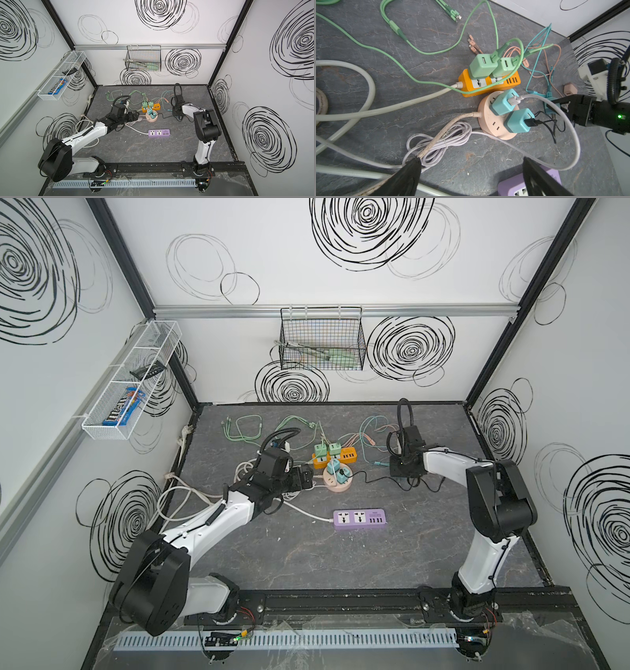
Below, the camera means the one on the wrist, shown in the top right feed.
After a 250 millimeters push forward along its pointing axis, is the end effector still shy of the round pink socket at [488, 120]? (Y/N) N
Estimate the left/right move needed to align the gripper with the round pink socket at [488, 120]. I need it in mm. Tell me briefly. Roughly 34 millimeters to the right for the round pink socket at [488, 120].
